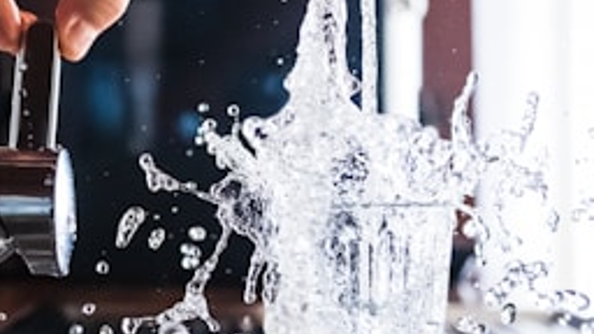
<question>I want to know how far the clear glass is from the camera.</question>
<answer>89.0 centimetres.</answer>
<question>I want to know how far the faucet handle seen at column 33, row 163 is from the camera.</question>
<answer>81.1 centimetres.</answer>
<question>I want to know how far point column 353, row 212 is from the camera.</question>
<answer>90.2 centimetres.</answer>
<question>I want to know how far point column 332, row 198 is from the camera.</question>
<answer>92.0 centimetres.</answer>
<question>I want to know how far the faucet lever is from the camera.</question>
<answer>87.4 centimetres.</answer>
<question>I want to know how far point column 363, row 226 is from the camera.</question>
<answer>89.4 centimetres.</answer>
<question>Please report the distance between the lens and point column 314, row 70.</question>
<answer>100.8 centimetres.</answer>
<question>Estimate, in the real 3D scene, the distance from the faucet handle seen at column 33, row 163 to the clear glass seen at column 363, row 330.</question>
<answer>17.6 centimetres.</answer>
